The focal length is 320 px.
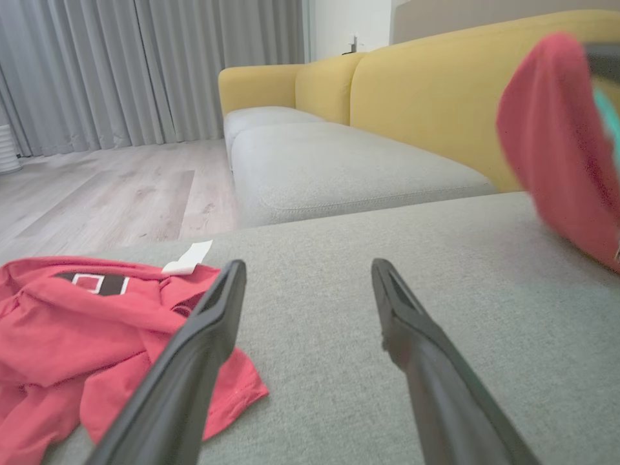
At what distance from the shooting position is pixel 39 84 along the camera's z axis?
9.245 ft

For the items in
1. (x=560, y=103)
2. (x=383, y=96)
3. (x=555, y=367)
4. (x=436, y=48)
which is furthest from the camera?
(x=383, y=96)

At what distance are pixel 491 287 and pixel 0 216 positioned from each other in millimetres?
2207

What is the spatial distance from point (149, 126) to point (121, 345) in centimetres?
357.9

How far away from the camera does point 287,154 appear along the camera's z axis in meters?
0.865

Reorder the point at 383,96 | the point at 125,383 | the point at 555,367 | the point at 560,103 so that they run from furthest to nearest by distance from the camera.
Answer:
the point at 383,96 > the point at 560,103 > the point at 555,367 > the point at 125,383

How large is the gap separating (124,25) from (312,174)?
3.219 metres

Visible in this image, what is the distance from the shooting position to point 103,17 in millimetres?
2763

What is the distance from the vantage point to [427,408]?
0.063 m

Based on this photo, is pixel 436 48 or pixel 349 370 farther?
pixel 436 48

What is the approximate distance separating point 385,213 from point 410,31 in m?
1.512

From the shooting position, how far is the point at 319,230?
398 millimetres

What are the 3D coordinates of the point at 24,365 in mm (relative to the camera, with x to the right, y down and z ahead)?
(-162, 75, 168)

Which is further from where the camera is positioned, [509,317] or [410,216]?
[410,216]

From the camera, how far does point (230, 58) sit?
317.9 centimetres

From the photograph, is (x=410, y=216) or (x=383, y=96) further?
(x=383, y=96)

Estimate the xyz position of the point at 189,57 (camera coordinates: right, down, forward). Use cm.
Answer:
(-116.5, -169.5, 308.1)

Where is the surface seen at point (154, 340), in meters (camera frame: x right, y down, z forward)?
(-0.097, 0.067, 0.191)

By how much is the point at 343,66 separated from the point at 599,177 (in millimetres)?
1579

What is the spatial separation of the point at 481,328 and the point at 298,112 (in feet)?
6.743

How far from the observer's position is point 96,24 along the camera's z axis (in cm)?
277.4

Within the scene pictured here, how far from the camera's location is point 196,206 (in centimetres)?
155.4

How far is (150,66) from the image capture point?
9.901 ft
